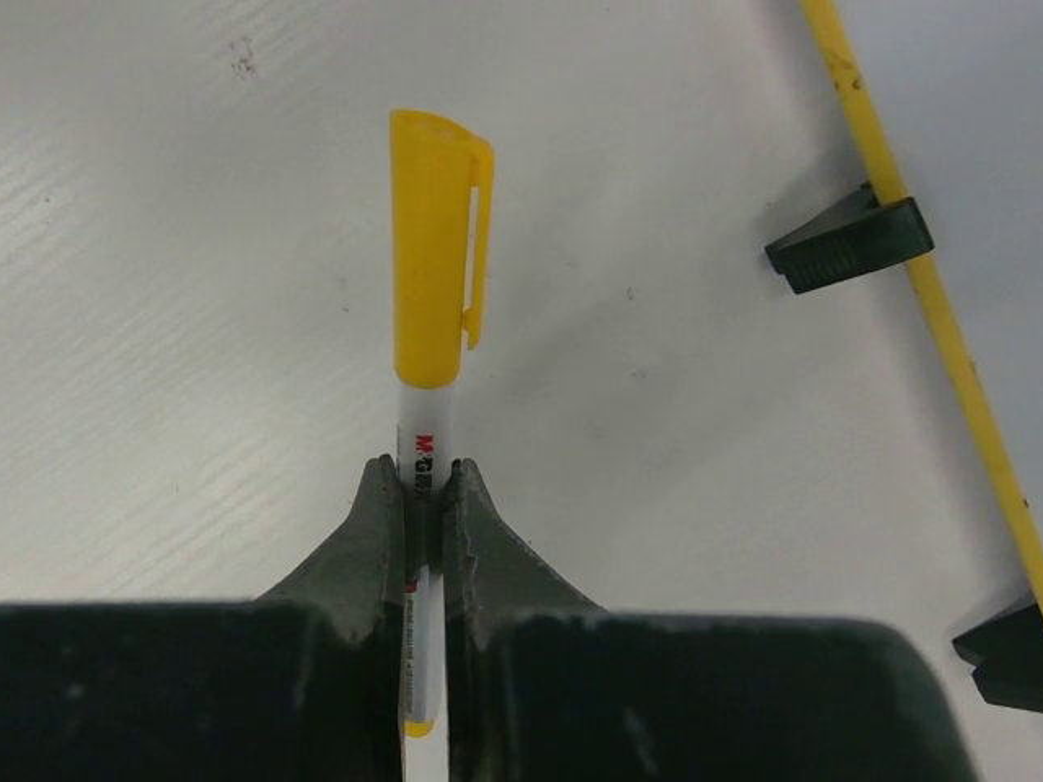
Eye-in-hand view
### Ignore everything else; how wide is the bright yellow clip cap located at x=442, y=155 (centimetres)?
~1.3 cm

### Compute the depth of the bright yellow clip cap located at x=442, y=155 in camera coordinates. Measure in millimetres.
~90 mm

